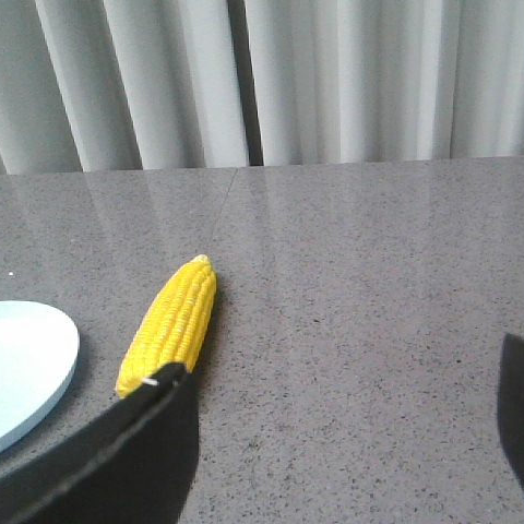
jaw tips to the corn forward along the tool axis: 246 mm.
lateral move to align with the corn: Left by 128 mm.
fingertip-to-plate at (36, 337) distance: 426 mm.
